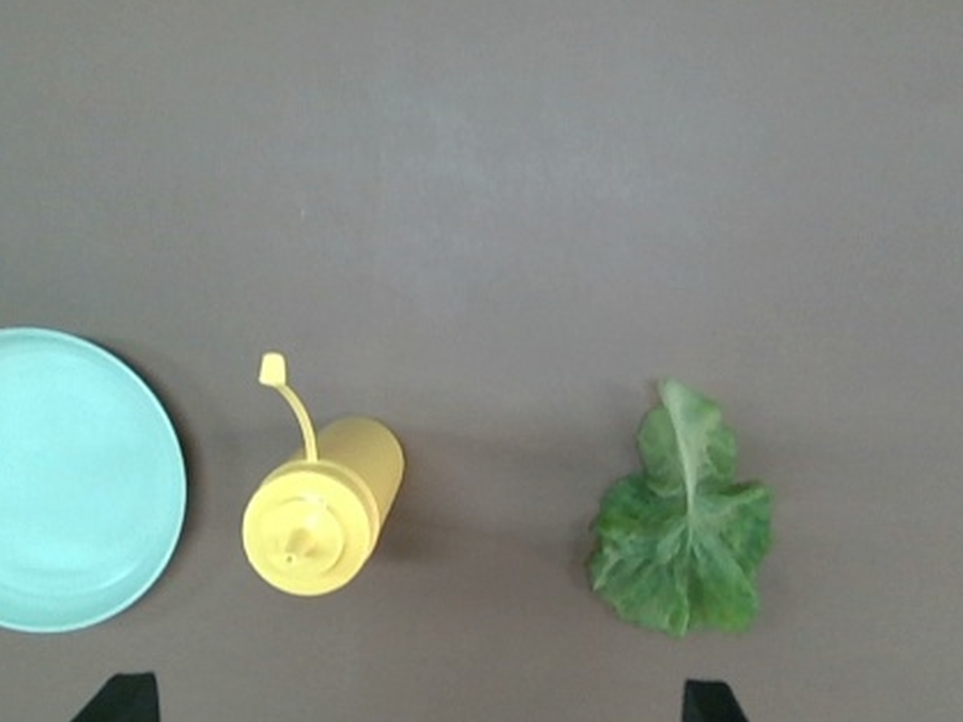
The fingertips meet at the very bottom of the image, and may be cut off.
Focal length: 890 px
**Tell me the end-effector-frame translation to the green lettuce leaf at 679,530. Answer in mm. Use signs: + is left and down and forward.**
(-136, +82, +392)

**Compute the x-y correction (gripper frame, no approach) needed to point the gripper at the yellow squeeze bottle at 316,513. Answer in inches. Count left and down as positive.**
(+2.7, +1.3)

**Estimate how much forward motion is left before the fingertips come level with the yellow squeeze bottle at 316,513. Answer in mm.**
252

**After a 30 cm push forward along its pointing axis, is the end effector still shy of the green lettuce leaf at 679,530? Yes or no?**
Yes

